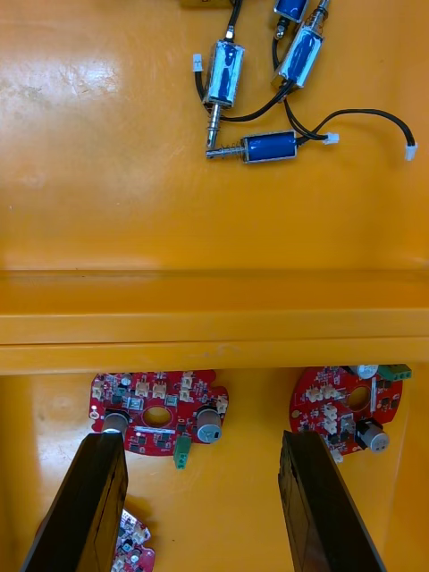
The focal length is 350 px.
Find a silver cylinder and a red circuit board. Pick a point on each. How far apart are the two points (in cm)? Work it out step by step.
Silver cylinder: at (209, 425), depth ≈ 22.5 cm
Red circuit board: at (310, 398), depth ≈ 23.5 cm
Difference in the image plane ≈ 6.9 cm
Depth difference = 23.5 - 22.5 = 1.0 cm
Straight-line distance = √(difference in the image plane² + depth difference²) = √(6.9² + 1.0²) = 7.0 cm
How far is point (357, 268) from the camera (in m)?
0.233
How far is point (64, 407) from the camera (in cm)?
24.0
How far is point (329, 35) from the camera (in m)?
0.197
